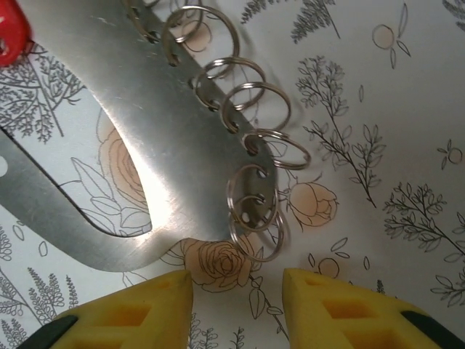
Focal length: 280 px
[request] Approach-axis distance from fingertips to the red plastic tag located at (15, 33), please. Tell me briefly.
[reply] 3.6 cm from the fingertips.
[request] Side offset from my fingertips to the red plastic tag located at (15, 33)? Tell me briefly.
[reply] Maybe 7.4 cm left.
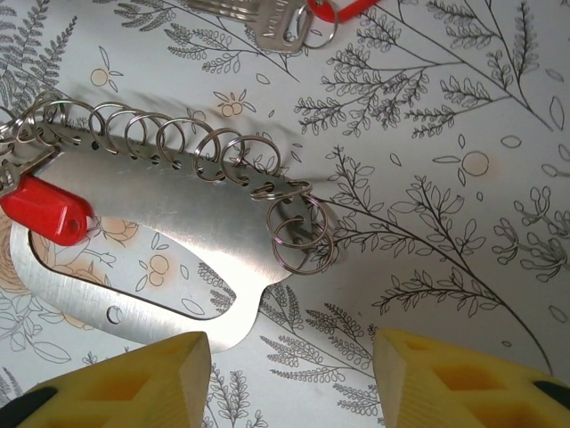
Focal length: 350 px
[request] Approach-axis distance from fingertips to the red plastic tag located at (42, 207), please. Tell me briefly.
[reply] 7.1 cm from the fingertips.
[request] Side offset from my fingertips to the red plastic tag located at (42, 207)? Tell me briefly.
[reply] Maybe 10.9 cm left.
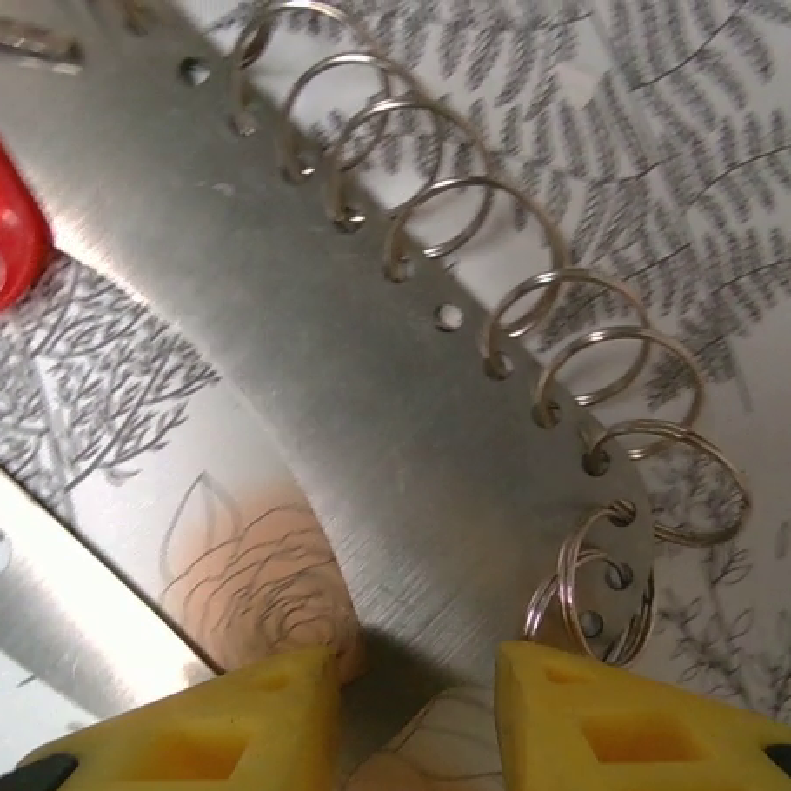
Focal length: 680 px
[request] Approach-axis distance from fingertips to the silver blade located at (59, 609), please. Tell me briefly.
[reply] 0.8 cm from the fingertips.
[request] Side offset from my fingertips to the silver blade located at (59, 609)? Tell me briefly.
[reply] Maybe 5.2 cm left.
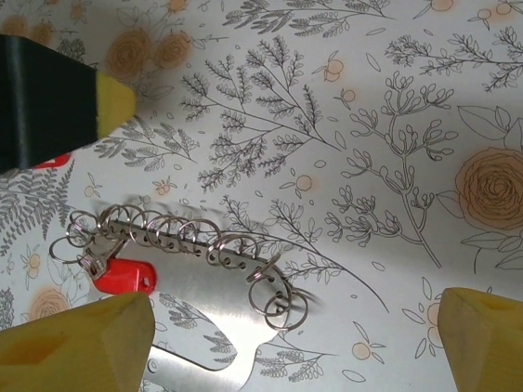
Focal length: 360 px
[request] Approach-axis distance from fingertips to the red plastic tag located at (124, 276), please. Tell me briefly.
[reply] 10.7 cm from the fingertips.
[request] Side offset from my fingertips to the red plastic tag located at (124, 276)? Tell me briefly.
[reply] Maybe 10.4 cm left.
